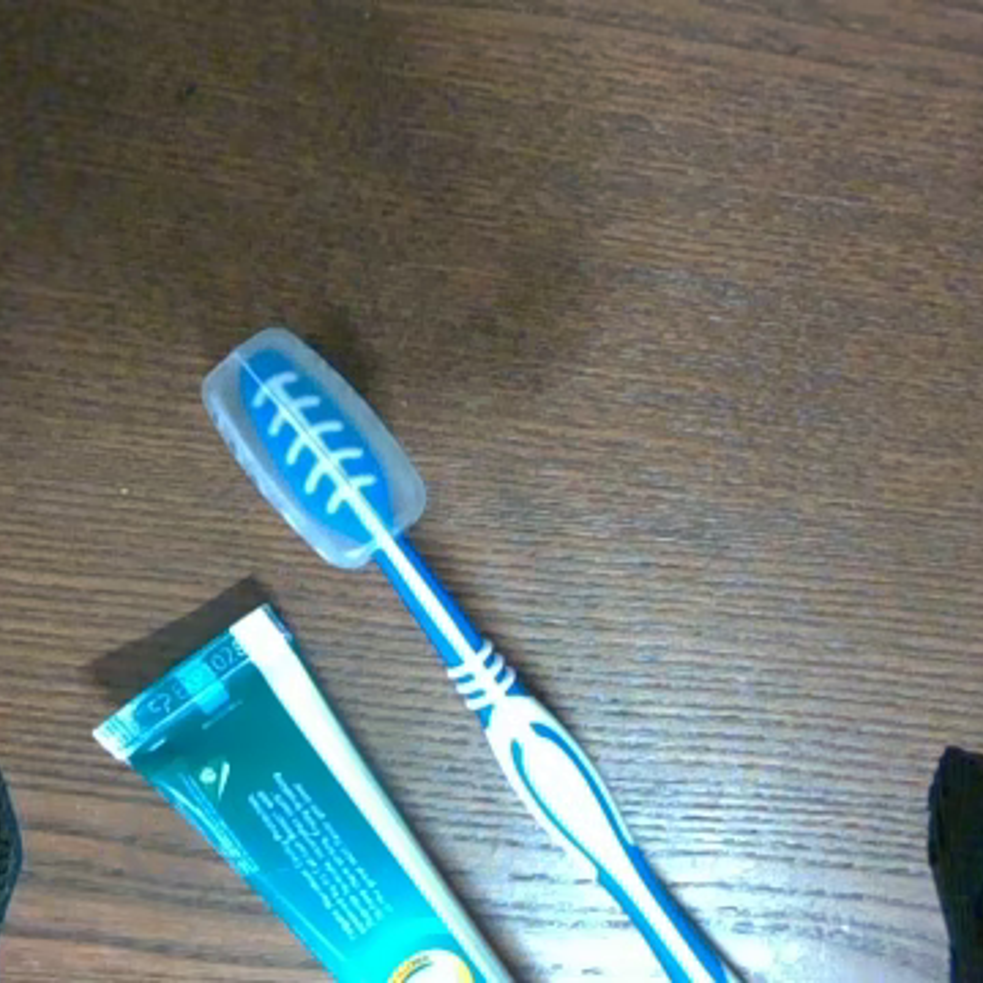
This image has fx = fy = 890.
Q1. If the teal toothpaste tube were pushed sideways toward the image's nearest edge, would it go left or right?
A1. left

Q2. Say someone nudges the teal toothpaste tube straight away from the middle of the picture. Would it slide left or right?
A2. left

